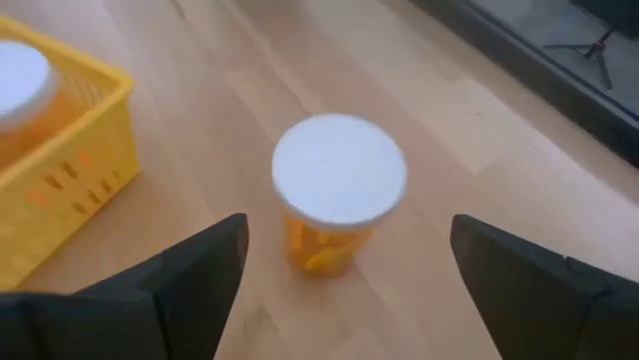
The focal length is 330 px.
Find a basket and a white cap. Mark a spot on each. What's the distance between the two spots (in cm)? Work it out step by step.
Basket: pixel (65, 179), depth ≈ 12.9 cm
White cap: pixel (340, 173), depth ≈ 11.2 cm
Gap across the image ≈ 11.0 cm
Depth gap = 12.9 - 11.2 = 1.7 cm
Straight-line distance = √(gap across the image² + depth gap²) = √(11.0² + 1.7²) = 11.1 cm
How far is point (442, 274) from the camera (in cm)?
16.5
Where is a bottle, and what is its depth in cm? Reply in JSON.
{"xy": [38, 109], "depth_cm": 11.4}
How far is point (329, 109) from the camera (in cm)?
21.9
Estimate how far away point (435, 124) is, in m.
0.22
